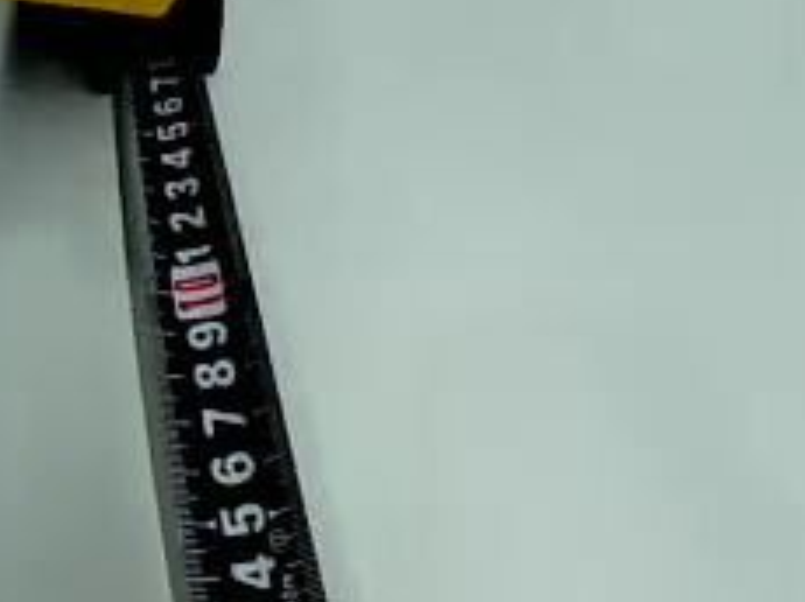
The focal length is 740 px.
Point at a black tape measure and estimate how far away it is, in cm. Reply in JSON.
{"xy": [239, 537], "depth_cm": 12.3}
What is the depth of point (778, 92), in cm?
19.9
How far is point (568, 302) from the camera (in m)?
0.163
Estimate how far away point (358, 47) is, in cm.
20.0
